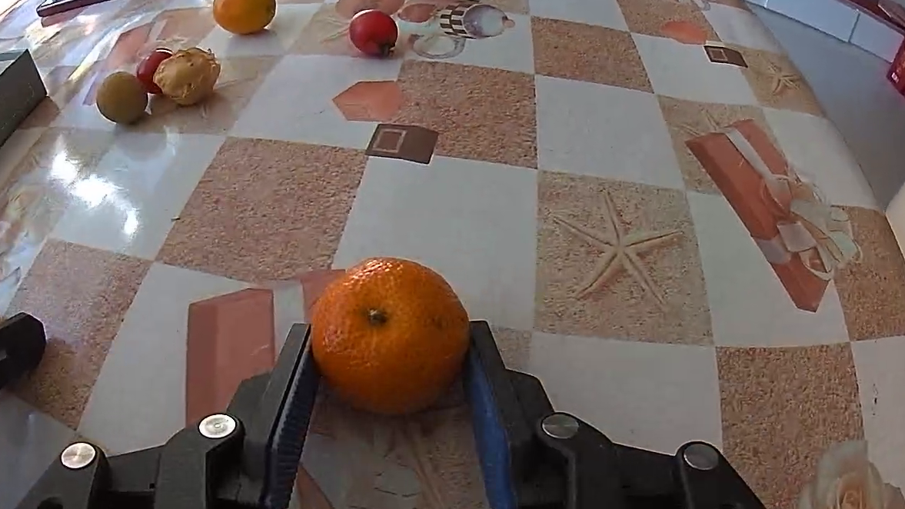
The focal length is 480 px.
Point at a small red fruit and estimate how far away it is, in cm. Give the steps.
Position in the image: (374, 31)
Endpoints: (349, 28), (397, 37)
Size in pixels = √((397 - 349)² + (37 - 28)²) = 49 px
Actual size ≈ 2.4 cm
Distance from the camera = focal length · actual size / size in pixels = 480 · 2.4 / 49 = 23.5 cm
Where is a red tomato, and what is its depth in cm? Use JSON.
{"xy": [161, 55], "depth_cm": 21.1}
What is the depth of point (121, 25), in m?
0.291
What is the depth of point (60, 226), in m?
0.165
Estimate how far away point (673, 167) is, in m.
0.168
